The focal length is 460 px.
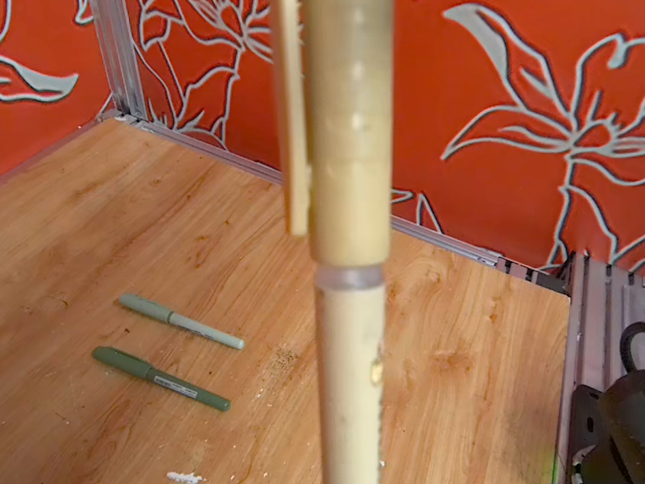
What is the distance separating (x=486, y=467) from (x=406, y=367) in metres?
0.117

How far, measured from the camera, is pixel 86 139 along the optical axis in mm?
701

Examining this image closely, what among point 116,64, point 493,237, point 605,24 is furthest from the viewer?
point 116,64

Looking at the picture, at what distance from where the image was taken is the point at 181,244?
0.567 meters

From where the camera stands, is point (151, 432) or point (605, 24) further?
point (605, 24)

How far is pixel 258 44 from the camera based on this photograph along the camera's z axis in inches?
26.44

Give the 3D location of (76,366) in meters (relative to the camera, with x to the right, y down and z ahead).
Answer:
(-0.232, 0.113, 0.436)

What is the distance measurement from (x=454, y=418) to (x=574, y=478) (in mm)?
112

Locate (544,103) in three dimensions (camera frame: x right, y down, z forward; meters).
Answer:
(0.260, -0.149, 0.545)

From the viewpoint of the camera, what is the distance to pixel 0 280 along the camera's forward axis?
1.651 ft

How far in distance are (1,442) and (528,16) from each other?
634 millimetres

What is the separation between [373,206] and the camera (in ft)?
0.222

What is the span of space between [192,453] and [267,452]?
0.209 ft

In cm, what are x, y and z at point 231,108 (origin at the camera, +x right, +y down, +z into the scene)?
(-14.1, -19.2, 75.3)

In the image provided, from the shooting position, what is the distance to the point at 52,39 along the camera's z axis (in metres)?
0.675

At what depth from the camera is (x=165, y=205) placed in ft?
2.021

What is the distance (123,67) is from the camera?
782 millimetres

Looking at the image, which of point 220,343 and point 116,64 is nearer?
point 220,343

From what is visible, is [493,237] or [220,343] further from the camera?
[493,237]

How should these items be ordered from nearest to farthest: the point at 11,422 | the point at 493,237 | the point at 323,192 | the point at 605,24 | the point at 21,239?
the point at 323,192, the point at 11,422, the point at 605,24, the point at 21,239, the point at 493,237

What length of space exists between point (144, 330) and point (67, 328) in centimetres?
7.4

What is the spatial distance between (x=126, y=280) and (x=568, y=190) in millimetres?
546

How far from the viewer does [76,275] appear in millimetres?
517
